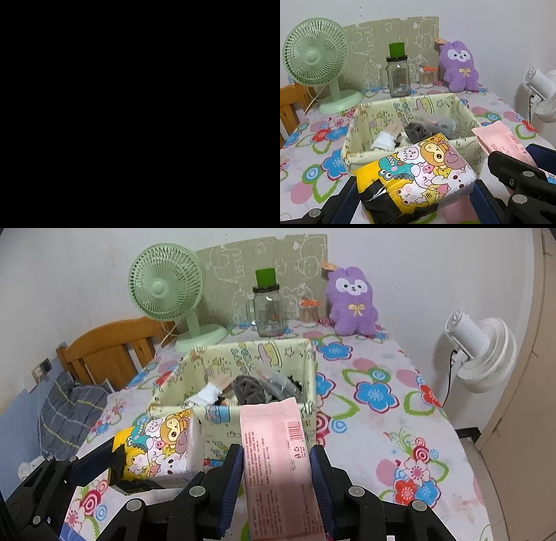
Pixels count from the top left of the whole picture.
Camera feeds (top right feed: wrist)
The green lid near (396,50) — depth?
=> The camera is 53.3 cm from the green lid near (396,50).
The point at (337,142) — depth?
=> The camera is 37.9 cm from the point at (337,142).
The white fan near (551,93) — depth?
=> The camera is 61.8 cm from the white fan near (551,93).
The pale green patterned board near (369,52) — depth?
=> The camera is 64.0 cm from the pale green patterned board near (369,52).
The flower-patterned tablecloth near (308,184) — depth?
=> The camera is 26.2 cm from the flower-patterned tablecloth near (308,184).
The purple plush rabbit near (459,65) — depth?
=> The camera is 59.5 cm from the purple plush rabbit near (459,65).
